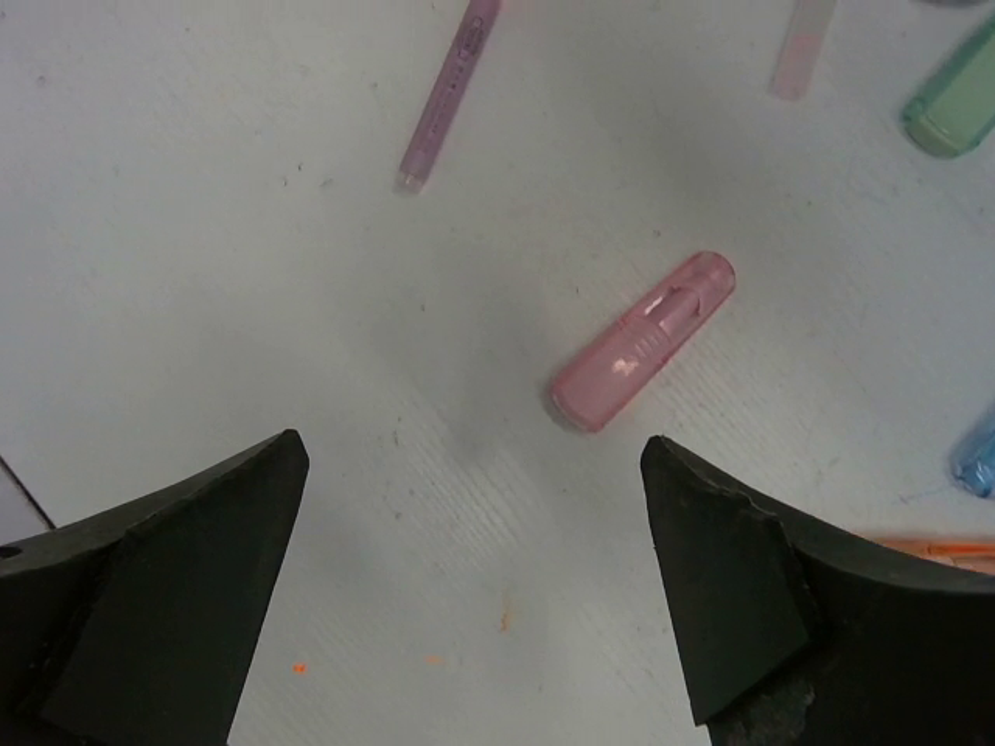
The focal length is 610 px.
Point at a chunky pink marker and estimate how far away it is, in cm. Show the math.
Position in the image: (599, 381)
Edge pixels: (564, 415), (726, 260)
Size in the image = √((726 − 564)² + (415 − 260)²) = 224 px
Actual size ≈ 8.5 cm
Distance = focal length × actual size / size in the image = 610 × 8.5 / 224 = 23.1 cm
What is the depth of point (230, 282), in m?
0.265
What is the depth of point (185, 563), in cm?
9.4
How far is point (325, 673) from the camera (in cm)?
26.9
